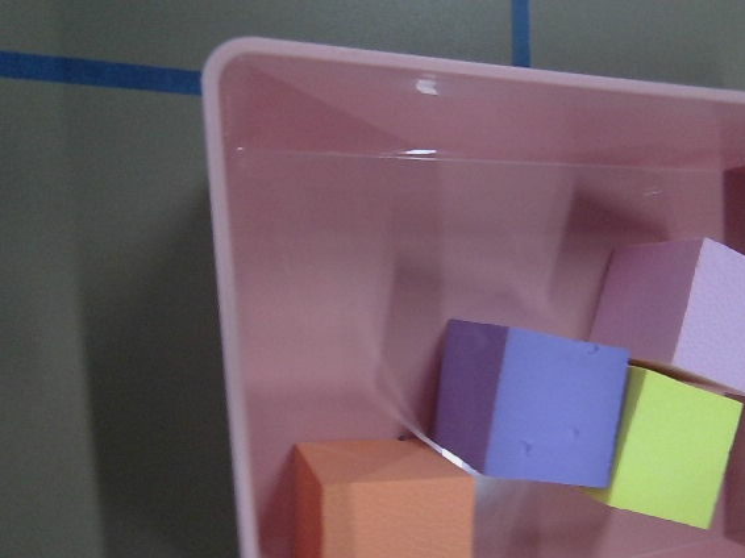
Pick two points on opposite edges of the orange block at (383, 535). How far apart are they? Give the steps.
Physical size ≈ 7.5 cm
Edges: (296, 535), (471, 535)
Size in the image = 471 − 296 = 175 px
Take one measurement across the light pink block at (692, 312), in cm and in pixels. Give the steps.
Physical size ≈ 6.3 cm
Edges: (673, 371), (717, 242)
Size in the image = √((717 − 673)² + (371 − 242)²) = 136 px
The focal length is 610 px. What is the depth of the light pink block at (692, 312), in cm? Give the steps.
Depth = focal length × physical size / size in the image = 610 × 6.3 / 136 = 28.3 cm
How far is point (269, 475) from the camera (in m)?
0.274
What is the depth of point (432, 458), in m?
0.260
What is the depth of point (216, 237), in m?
0.178
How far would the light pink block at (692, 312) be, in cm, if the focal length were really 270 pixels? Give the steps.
Depth = focal length × physical size / size in the image = 270 × 6.3 / 136 = 12.5 cm
